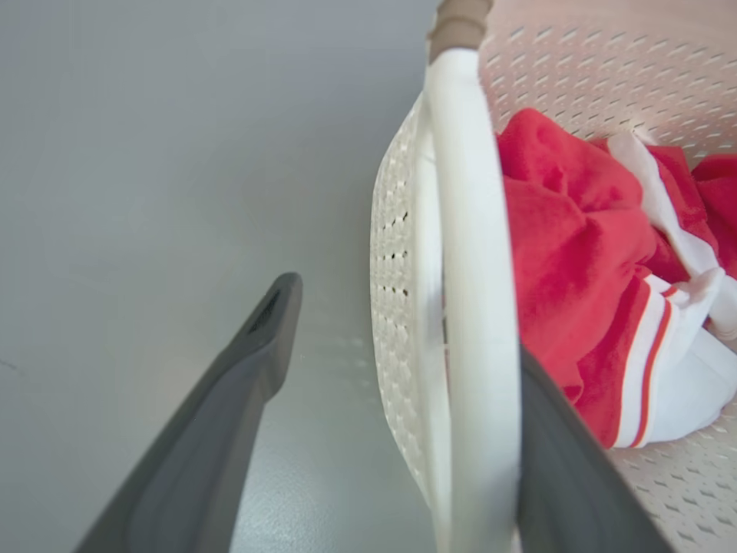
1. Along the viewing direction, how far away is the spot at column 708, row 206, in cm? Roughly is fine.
19 cm
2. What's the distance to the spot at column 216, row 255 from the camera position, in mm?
200 mm
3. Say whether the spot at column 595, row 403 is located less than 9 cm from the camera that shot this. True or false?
false
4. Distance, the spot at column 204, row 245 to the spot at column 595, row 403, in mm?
200 mm
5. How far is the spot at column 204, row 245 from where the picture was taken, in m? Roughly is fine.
0.20 m
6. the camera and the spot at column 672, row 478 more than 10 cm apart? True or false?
true
